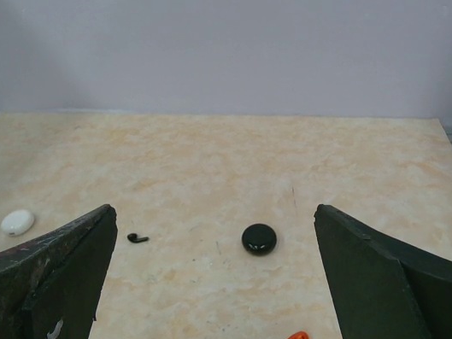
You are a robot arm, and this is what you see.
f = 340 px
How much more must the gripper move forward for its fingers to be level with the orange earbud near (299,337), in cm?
0.8cm

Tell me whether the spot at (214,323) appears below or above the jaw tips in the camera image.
below

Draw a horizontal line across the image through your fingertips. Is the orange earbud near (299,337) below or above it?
below

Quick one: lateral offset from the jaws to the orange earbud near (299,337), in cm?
right: 8.3cm

